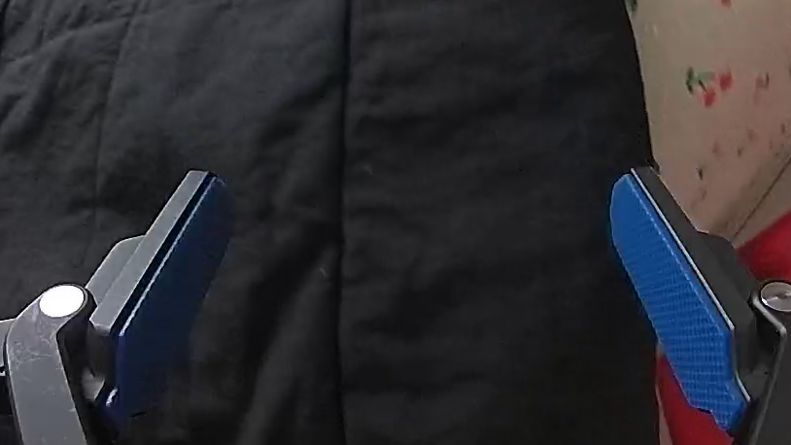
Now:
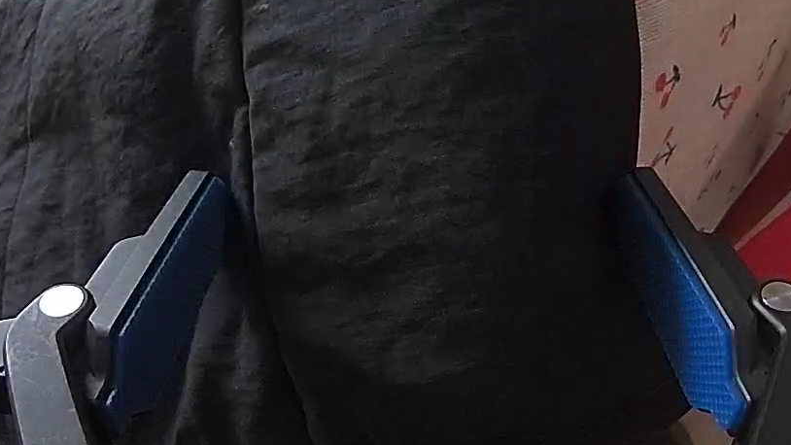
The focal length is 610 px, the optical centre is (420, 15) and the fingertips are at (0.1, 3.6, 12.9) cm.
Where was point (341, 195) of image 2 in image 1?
[421, 330]
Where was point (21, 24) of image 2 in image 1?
[85, 86]
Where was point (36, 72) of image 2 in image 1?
[109, 147]
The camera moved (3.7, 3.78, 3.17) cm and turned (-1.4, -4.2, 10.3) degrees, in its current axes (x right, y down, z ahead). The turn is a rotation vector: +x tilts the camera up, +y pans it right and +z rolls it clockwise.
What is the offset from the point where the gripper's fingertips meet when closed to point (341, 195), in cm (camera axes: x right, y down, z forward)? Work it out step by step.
Same point in image 1: (421, 330)
Lens distortion: significant, but it mostly cancels in the depth
Corrected for the turn = (421, 330) rotated by (1.4, 4.2, -10.3) degrees = (520, 304)
Shift in x = 520 − 341 = 179 px
Pixels from centre = 520 − 420 = 100 px
Depth = (focal length × move right − pixels from centre × move ahead) ÷ shift = (610 × 3.7 − 100 × 3.17) ÷ 179 = (2257 − 317) ÷ 179 = 1940 ÷ 179 = 10.8 cm
Right of the camera ≈ -1.5 cm
Down from the camera ≈ 3.3 cm
Offset = (right, down, depth) − fingertips = (-1.5, 3.3, 10.8) − (0.1, 3.6, 12.9) = (-1.6, -0.3, -2.1) cm
Would closing now pinch that exact spot? yes
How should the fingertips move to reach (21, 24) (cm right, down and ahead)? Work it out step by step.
Same point in image 1: (85, 86)
Lens distortion: too large to triangulate
Depth by eye ≈ 19.2 cm
Right of the camera ≈ -14.9 cm
Down from the camera ≈ 0.3 cm
Offset = (right, down, depth) − fingertips = (-14.9, 0.3, 19.2) − (0.1, 3.6, 12.9) = (-15.0, -3.3, 6.3) cm
Would closing now pinch that exact spot? no
